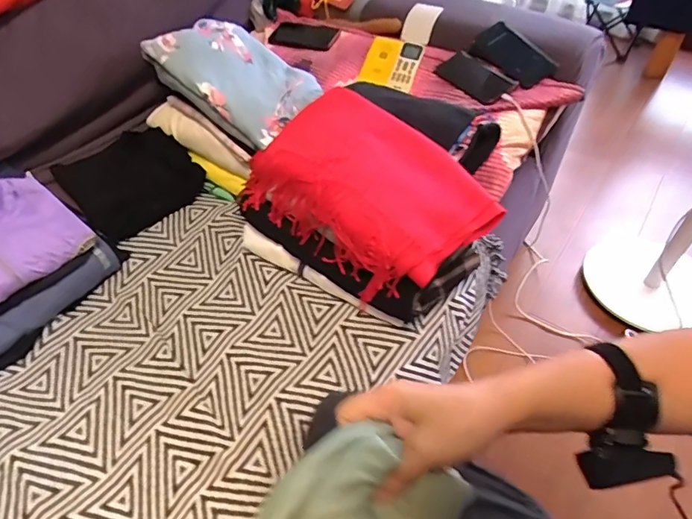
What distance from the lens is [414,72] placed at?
937mm

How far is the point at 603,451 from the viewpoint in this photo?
1.240ft

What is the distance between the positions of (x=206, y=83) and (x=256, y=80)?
0.270 feet

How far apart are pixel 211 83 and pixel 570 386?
684 mm

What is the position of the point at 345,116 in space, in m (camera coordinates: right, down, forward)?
(-0.001, -0.225, 0.750)

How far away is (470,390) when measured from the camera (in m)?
0.375

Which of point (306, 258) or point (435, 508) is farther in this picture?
point (306, 258)

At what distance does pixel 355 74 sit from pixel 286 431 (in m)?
0.693

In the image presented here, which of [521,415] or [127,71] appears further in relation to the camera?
[127,71]

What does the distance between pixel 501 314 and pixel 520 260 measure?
16.6 cm

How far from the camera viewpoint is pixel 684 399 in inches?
14.97

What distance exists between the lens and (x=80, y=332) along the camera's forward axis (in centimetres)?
73.4

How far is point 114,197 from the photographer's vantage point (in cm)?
87.3

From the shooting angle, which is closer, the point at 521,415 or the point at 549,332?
the point at 521,415

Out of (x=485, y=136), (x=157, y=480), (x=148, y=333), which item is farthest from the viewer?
(x=485, y=136)

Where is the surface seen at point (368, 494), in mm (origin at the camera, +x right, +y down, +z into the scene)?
(16, 167, 337)

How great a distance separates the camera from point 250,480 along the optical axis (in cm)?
57.3

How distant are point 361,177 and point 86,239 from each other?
443 mm

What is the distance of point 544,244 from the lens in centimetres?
140.1

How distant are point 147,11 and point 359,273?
0.578 m

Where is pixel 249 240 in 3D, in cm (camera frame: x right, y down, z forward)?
(-16.3, -3.2, 80.4)

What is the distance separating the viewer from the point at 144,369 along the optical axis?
68.5cm

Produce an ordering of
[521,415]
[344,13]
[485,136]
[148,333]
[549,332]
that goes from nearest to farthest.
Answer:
[521,415] → [148,333] → [485,136] → [344,13] → [549,332]
